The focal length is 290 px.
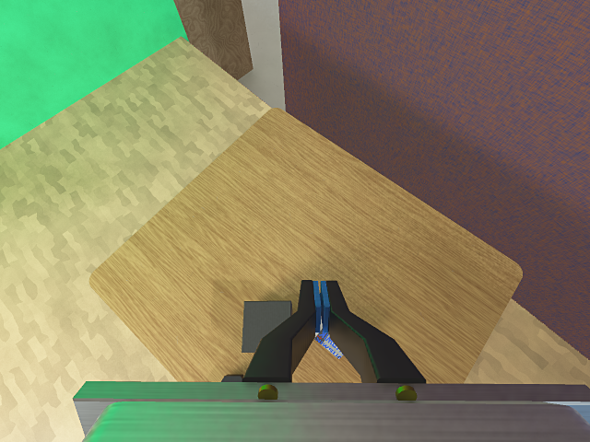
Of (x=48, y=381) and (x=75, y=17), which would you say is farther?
(x=75, y=17)

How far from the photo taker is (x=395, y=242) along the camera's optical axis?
0.403m

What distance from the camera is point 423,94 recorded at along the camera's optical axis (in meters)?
0.580

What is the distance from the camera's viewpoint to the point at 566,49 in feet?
1.247

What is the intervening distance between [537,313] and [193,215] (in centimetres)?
91.5

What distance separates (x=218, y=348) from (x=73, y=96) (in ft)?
1.603

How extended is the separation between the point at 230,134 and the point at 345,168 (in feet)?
0.640

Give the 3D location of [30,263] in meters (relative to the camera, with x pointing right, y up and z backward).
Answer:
(-0.363, -0.059, -0.402)

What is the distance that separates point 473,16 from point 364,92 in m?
0.281

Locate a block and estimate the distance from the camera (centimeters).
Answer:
(262, 320), 31.8 centimeters

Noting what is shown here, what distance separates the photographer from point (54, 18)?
1.366 feet

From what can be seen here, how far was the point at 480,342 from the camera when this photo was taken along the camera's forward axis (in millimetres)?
355

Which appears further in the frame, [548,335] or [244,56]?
[244,56]

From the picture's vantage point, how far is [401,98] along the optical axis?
626mm

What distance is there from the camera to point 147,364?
35.3 cm

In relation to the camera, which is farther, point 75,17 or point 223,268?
point 75,17

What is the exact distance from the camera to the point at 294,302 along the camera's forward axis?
376mm

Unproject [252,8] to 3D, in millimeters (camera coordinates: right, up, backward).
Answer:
(-273, 1354, -1862)
